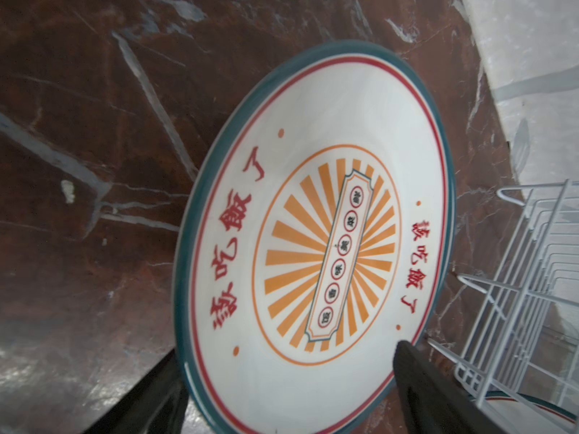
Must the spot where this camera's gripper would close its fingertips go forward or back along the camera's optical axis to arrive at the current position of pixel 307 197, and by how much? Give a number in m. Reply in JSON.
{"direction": "forward", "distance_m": 0.025}

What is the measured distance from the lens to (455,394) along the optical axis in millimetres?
67

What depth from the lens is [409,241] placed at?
17.6cm

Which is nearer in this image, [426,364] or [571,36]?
[426,364]

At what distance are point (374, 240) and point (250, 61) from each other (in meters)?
0.124

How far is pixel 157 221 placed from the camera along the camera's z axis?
0.119 m

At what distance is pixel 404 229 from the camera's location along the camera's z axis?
0.563 ft

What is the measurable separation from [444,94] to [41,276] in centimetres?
29.4

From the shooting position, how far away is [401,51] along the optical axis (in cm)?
18.3

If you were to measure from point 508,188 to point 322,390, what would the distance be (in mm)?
320

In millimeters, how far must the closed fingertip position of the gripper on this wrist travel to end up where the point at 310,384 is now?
60

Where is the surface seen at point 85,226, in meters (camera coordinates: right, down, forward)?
(-0.087, 0.004, 0.106)

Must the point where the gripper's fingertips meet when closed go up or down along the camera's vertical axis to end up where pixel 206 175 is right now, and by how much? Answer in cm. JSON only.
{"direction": "up", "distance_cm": 6.1}

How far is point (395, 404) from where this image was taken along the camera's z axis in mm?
247

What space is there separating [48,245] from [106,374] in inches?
2.47

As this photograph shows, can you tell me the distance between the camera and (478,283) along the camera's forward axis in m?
0.303

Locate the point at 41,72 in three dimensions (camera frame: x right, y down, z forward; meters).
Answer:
(-0.093, -0.051, 0.093)

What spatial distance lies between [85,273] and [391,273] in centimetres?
17.6

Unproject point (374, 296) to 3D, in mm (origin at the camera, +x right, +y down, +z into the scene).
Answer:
(59, 52, 169)

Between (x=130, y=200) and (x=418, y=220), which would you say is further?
(x=418, y=220)

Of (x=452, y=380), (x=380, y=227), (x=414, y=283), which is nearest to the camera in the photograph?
(x=380, y=227)

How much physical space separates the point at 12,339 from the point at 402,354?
0.153 m

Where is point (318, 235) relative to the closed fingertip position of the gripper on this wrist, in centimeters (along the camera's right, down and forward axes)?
(1.4, -4.0, 3.9)

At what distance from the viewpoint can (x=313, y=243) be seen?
13.3 cm

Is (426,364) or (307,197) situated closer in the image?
(426,364)

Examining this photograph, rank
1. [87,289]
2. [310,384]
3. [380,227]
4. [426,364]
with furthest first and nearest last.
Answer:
[380,227], [310,384], [87,289], [426,364]

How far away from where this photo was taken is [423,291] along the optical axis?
0.191 meters
